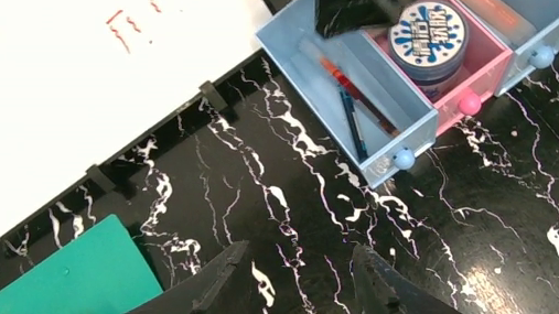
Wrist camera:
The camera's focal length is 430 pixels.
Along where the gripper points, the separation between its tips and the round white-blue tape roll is 24.6 centimetres.
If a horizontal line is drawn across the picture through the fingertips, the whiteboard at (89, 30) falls above it.
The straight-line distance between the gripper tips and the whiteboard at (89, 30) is 36.1 centimetres.
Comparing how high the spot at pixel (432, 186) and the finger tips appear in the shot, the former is higher.
